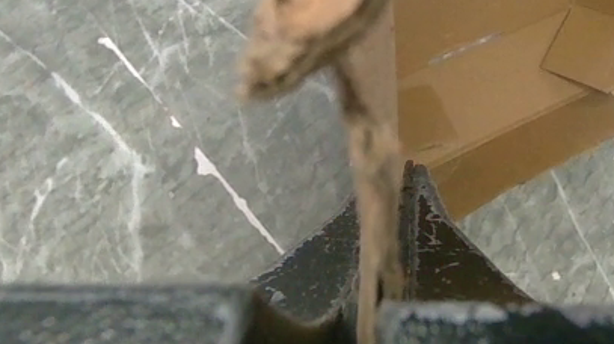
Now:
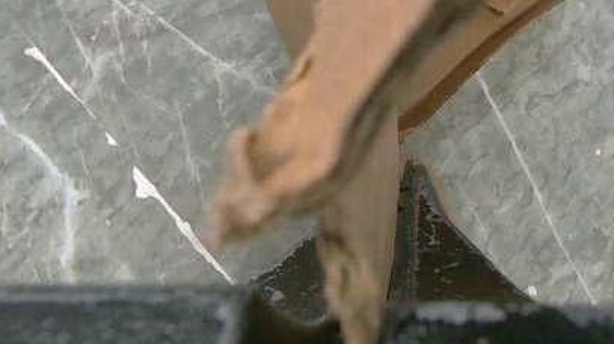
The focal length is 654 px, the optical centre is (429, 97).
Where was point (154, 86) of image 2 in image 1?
[215, 77]
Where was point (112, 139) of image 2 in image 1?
[176, 122]
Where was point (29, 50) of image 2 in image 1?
[102, 40]
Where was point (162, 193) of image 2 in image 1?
[220, 172]
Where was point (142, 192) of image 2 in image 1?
[203, 170]
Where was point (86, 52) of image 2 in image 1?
[154, 44]
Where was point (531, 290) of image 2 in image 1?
[550, 280]
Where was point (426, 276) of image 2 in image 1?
on the gripper
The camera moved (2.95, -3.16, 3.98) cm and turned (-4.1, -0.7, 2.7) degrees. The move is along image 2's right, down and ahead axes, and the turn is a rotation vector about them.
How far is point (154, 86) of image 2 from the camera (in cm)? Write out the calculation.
Match in image 1: (215, 77)
Lens distortion: small
With the camera's turn undone = (215, 77) rotated by (4.1, 0.7, -2.7) degrees = (221, 40)
Disparity in x = 221 - 154 = 67 px
Pixels from centre = 221 - 429 = -208 px
Depth = (focal length × move right - pixels from centre × move ahead) / disparity = (654 × 2.95 - (-208) × 3.98) / 67 = (1929.3 - (-827.84)) / 67 = 2757.14 / 67 = 41.2 cm
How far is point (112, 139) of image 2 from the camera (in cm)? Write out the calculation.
Match in image 1: (176, 122)
Lens distortion: small
With the camera's turn undone = (176, 122) rotated by (4.1, 0.7, -2.7) degrees = (186, 87)
Disparity in x = 186 - 112 = 74 px
Pixels from centre = 186 - 429 = -243 px
Depth = (focal length × move right - pixels from centre × move ahead) / disparity = (654 × 2.95 - (-243) × 3.98) / 74 = (1929.3 - (-967.14)) / 74 = 2896.44 / 74 = 39.1 cm
